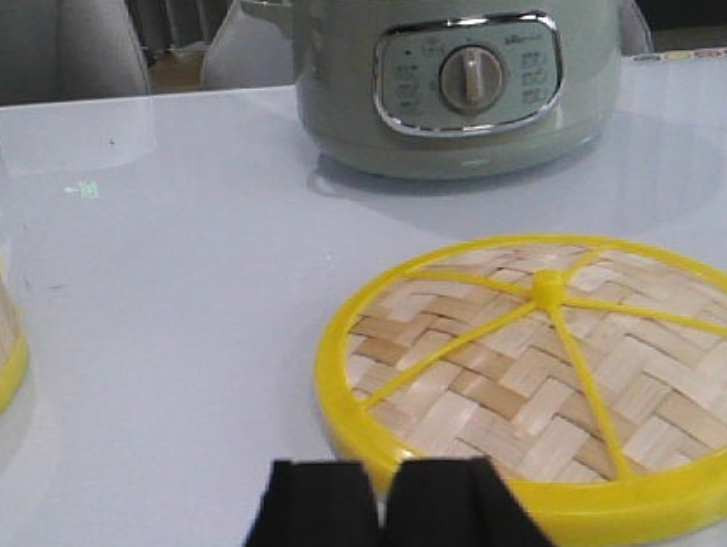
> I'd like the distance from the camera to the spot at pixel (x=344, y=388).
381 mm
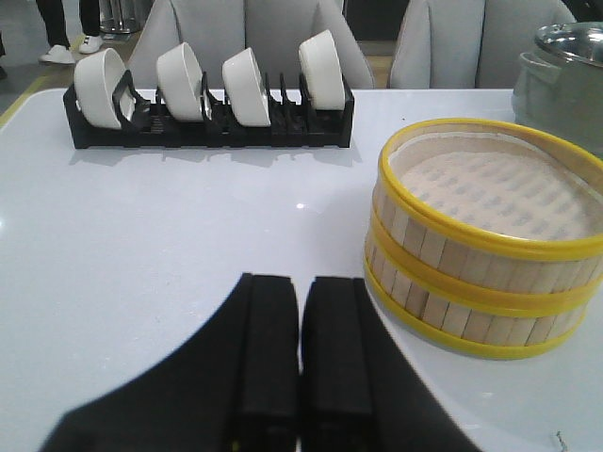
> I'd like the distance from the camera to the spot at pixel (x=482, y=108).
852 mm
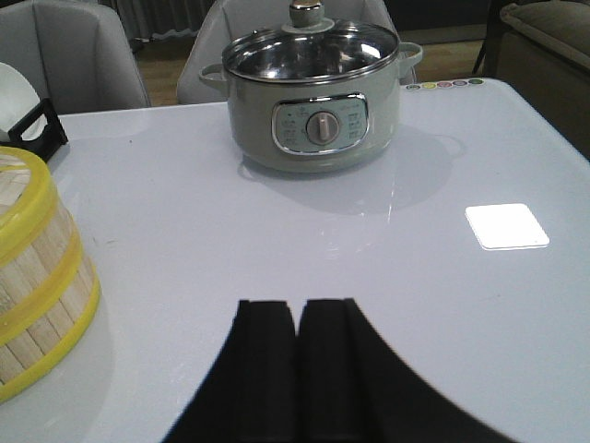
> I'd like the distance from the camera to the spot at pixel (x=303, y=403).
81 mm
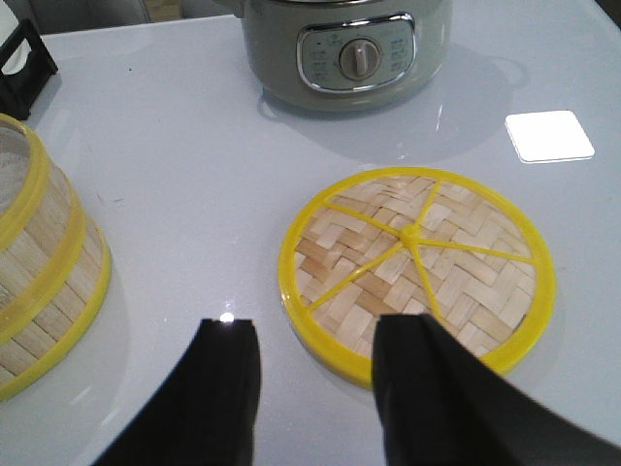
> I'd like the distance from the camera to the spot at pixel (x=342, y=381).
355 mm
